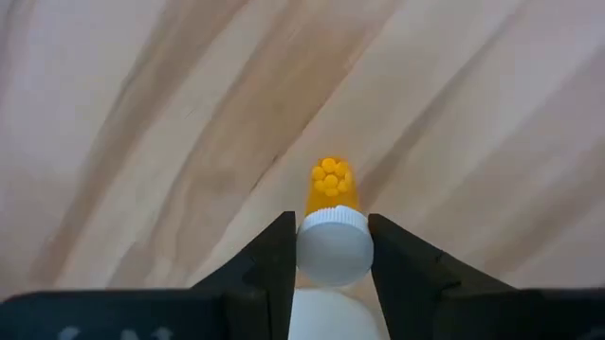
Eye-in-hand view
Please compute the straight-line distance between the small orange medicine bottle at (331, 184) and pixel (204, 190).
=> Around 0.089 meters, point to point.
Please compute the straight-line distance between pixel (362, 300) and pixel (585, 256).
=> Around 0.183 meters, point to point.
Please compute the straight-line distance between pixel (513, 155) and pixel (470, 148).
=> Around 0.034 meters, point to point.
Please compute the straight-line distance between pixel (296, 123) and pixel (150, 261).
=> Around 0.128 meters, point to point.
